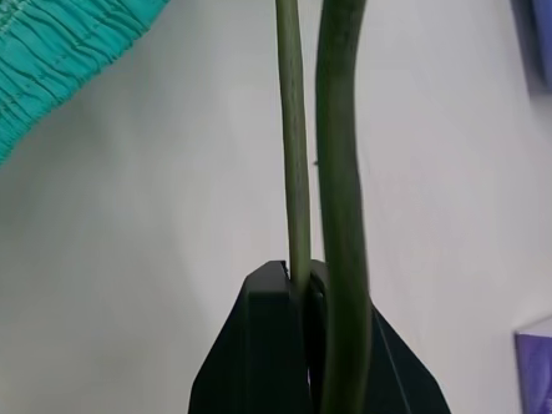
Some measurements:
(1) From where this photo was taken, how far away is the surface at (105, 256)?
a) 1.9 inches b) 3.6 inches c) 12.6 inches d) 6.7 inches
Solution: d
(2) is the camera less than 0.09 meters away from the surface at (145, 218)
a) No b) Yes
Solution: a
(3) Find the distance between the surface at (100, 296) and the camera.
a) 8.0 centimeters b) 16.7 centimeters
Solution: b
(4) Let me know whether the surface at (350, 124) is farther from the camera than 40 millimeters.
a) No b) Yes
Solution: b
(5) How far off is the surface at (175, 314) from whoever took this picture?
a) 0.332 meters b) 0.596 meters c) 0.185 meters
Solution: c
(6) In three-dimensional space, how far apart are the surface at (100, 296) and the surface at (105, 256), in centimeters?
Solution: 1.4 centimeters.
